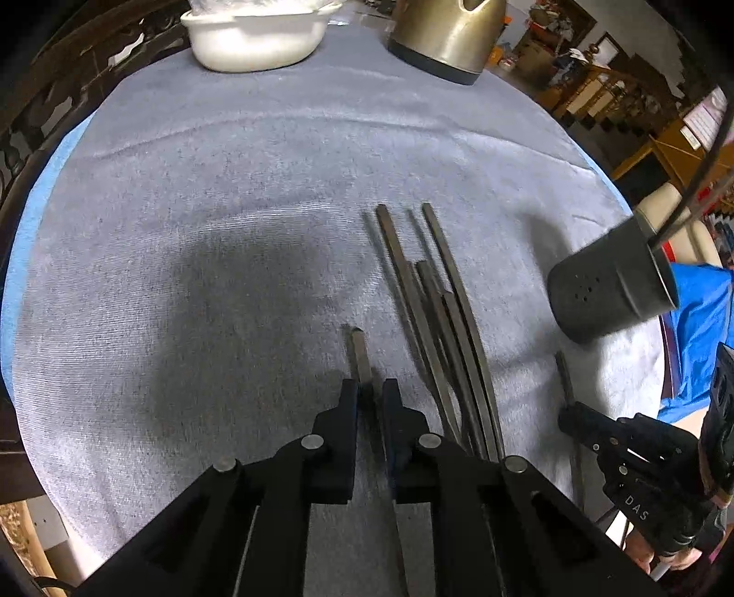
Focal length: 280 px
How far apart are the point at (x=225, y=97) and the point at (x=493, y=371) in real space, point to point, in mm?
Approximately 311 mm.
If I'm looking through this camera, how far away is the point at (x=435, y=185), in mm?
About 193 mm from the camera.
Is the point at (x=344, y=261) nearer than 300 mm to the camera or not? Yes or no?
Yes.
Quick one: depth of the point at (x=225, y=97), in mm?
Roughly 175 mm from the viewpoint.
